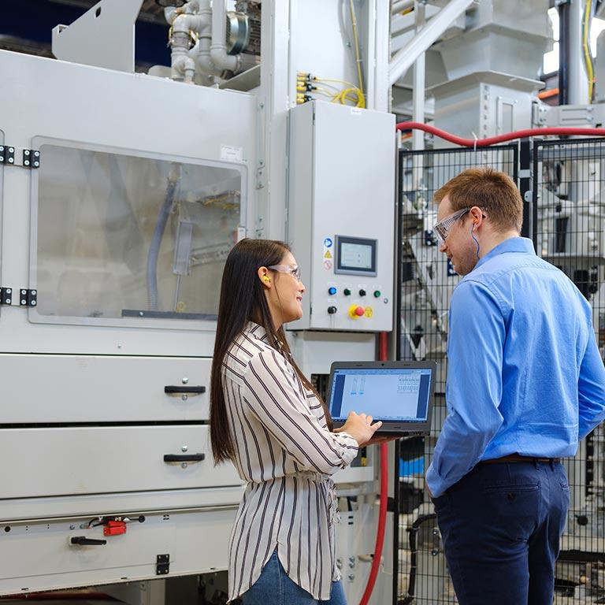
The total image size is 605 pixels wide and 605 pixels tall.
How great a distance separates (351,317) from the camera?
3270 millimetres

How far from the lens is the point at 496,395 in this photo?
6.01 feet

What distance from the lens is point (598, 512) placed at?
11.5 feet

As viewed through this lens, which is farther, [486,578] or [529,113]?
[529,113]

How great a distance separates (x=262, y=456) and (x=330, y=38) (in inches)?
85.7

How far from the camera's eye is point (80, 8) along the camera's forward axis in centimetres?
585

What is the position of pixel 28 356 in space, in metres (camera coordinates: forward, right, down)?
(2.81, -0.90, 0.18)

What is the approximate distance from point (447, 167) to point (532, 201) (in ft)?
1.51

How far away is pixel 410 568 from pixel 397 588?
0.10m

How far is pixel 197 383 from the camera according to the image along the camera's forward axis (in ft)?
10.2

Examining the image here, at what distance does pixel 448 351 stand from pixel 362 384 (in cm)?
50

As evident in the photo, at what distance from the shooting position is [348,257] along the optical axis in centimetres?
327

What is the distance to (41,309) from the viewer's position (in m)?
2.89

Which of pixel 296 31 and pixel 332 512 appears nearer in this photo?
pixel 332 512

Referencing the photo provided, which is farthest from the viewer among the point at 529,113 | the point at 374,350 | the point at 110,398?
the point at 529,113

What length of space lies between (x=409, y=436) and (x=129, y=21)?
2.07 metres

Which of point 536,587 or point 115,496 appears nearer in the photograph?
point 536,587

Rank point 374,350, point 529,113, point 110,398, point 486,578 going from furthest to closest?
1. point 529,113
2. point 374,350
3. point 110,398
4. point 486,578

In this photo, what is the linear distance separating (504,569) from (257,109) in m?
2.10

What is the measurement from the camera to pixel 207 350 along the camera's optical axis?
319cm

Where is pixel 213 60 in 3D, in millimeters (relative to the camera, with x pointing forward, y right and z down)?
(3543, -370, -1003)

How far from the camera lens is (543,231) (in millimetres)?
3623

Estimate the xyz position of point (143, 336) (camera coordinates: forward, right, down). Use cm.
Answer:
(307, -57, 12)
